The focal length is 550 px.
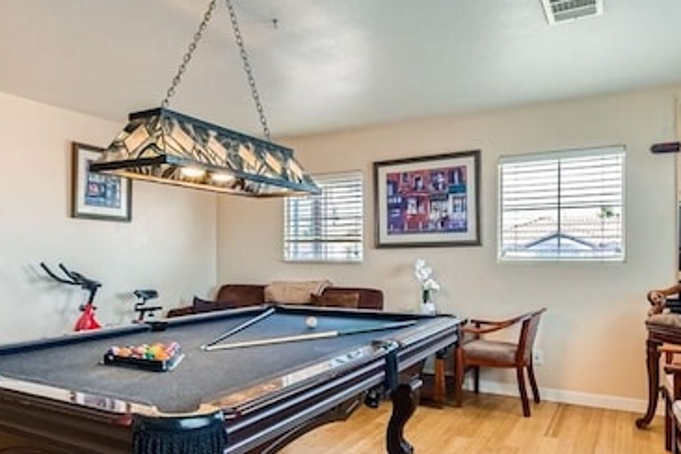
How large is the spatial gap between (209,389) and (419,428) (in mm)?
2655

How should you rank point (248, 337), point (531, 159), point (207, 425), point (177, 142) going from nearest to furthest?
point (207, 425)
point (177, 142)
point (248, 337)
point (531, 159)

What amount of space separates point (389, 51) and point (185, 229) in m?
3.44

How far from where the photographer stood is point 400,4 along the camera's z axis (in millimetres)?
2972

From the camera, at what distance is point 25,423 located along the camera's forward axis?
152 cm

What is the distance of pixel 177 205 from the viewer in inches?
237

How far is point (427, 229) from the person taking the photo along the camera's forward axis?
5503 millimetres

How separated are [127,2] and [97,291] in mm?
2984

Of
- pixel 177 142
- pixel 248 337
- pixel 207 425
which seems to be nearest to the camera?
pixel 207 425

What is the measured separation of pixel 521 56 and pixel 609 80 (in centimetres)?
101

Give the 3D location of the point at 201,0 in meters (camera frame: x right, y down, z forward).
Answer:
(-0.71, -1.15, 2.79)

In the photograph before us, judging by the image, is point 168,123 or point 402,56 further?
point 402,56

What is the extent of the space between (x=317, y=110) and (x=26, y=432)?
13.0 feet

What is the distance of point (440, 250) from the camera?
17.9 feet

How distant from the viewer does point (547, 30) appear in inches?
134

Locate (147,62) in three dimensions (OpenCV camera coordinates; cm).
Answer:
(-131, -111, 366)

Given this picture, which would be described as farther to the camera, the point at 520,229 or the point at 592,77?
the point at 520,229

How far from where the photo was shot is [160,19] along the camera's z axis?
2984mm

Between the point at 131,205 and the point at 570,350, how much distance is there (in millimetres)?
4265

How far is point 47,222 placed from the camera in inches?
179

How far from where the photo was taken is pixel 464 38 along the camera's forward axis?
347 cm

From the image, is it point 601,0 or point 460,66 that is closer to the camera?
point 601,0

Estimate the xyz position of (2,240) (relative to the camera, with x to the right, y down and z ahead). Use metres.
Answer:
(-2.73, 0.11, 4.17)
